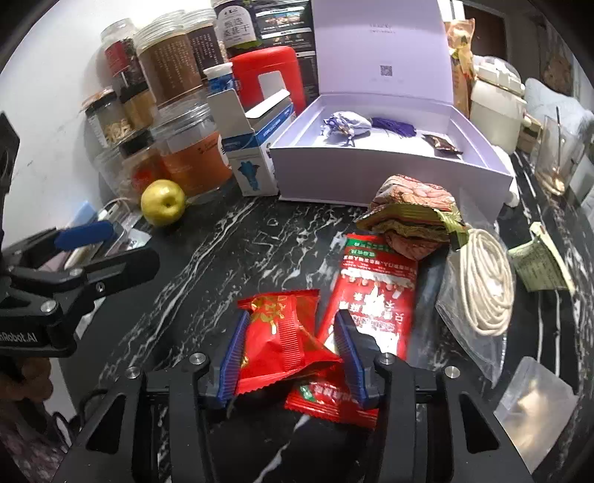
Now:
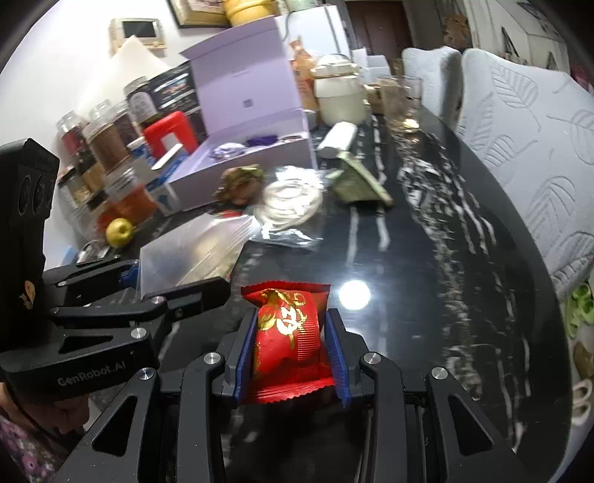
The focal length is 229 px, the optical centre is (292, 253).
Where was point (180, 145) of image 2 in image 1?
[286, 93]
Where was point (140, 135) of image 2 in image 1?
[226, 61]
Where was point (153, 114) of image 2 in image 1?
[251, 40]
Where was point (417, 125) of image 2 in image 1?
[562, 189]
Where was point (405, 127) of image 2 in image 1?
[553, 186]
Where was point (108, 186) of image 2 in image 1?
[159, 126]
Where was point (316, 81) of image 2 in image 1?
[478, 82]
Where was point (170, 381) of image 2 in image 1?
on the gripper
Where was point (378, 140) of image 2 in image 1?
[533, 193]
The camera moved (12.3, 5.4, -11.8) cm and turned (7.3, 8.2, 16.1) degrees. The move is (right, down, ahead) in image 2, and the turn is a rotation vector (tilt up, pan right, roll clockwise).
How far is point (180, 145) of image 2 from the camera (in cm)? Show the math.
Same point in image 1: (286, 93)
Lens distortion: too large to triangulate
Depth by eye ≈ 36.3 cm
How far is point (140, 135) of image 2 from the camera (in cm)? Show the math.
Same point in image 1: (226, 61)
Lens distortion: too large to triangulate
Depth by eye ≈ 32.8 cm
